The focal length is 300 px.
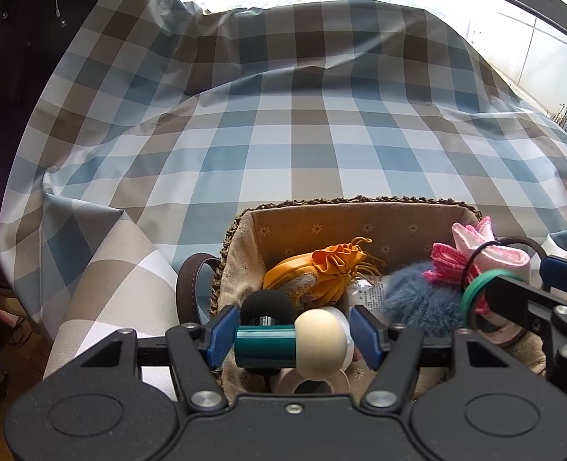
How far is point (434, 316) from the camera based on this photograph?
0.180 metres

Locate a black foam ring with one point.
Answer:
(266, 301)

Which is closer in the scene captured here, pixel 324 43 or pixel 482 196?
pixel 482 196

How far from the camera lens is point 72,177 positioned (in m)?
0.407

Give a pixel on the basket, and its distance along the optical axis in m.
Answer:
(356, 206), 0.254 m

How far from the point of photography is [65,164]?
0.445 meters

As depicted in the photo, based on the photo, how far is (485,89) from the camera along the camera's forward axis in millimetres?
566

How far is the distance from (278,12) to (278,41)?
0.073 meters

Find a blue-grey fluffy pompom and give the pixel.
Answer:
(419, 297)

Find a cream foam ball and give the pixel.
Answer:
(321,342)

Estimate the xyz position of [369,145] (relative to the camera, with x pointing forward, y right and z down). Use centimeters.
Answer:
(42.8, 12.9, -13.0)

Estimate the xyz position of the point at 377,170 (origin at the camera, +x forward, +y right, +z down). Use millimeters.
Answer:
(387, 128, -84)

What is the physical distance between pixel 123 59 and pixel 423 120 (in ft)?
2.076

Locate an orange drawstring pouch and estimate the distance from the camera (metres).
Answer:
[332,267], 0.217 metres

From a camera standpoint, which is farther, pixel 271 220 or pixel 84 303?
pixel 271 220

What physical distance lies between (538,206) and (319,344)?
454 millimetres

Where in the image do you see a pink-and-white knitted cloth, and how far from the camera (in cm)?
(479,242), 17.0 cm

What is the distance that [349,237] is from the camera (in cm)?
26.4

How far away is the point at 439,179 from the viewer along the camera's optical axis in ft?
1.232

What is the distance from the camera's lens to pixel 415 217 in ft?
0.849

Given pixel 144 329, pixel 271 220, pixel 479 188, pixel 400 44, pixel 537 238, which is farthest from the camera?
pixel 400 44

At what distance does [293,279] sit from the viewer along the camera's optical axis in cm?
21.7

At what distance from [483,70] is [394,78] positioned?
0.969ft
